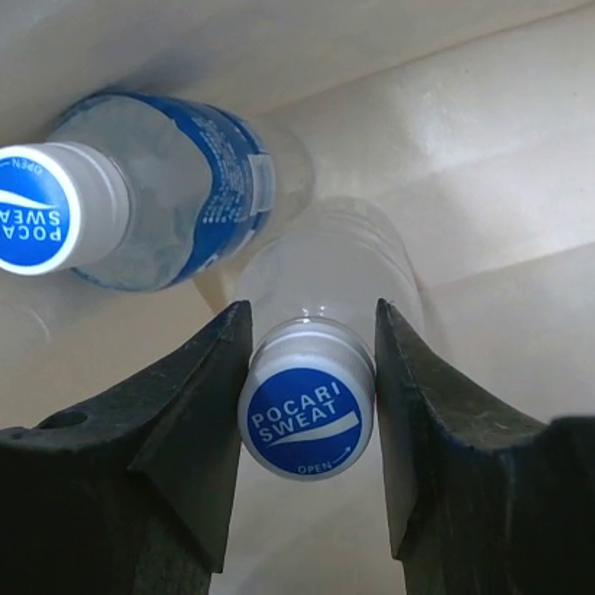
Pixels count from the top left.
Operator: Please work out how wide the blue label near [303, 413] is.
(A) 2.4 cm
(B) 4.8 cm
(C) 9.7 cm
Robot: (A) 2.4 cm
